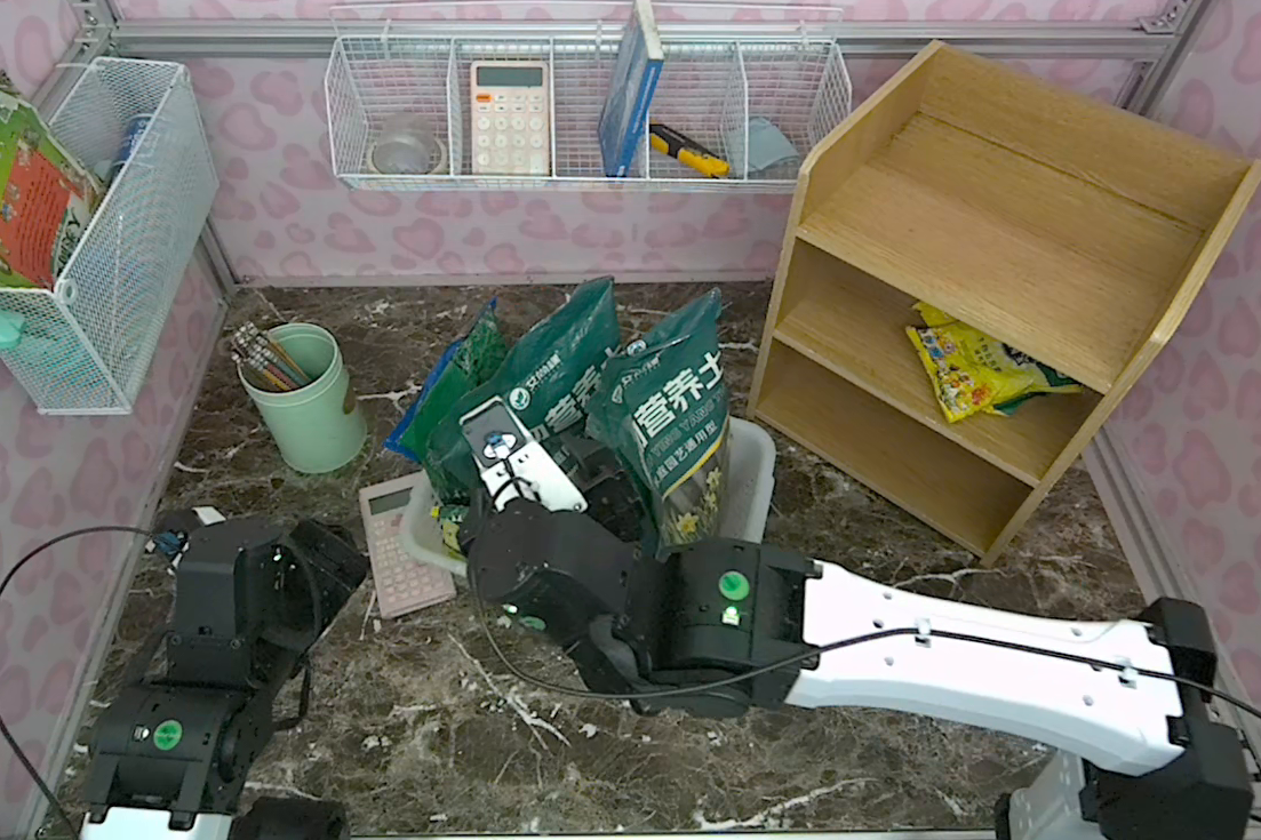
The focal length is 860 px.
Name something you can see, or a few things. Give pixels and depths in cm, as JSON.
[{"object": "wooden shelf unit", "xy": [980, 265], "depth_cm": 79.5}, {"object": "coloured pencils in cup", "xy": [269, 366], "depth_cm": 93.3}, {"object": "mint green pen cup", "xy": [316, 425], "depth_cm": 98.0}, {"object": "yellow fertilizer packet", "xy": [972, 373], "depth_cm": 86.4}]
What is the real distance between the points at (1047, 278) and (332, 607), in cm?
68.2
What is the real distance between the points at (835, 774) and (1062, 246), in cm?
54.6
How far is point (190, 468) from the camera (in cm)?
104.4
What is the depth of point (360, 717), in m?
0.853
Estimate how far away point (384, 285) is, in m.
1.239
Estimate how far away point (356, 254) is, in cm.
124.0
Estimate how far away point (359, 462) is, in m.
1.039
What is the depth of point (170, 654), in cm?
52.6
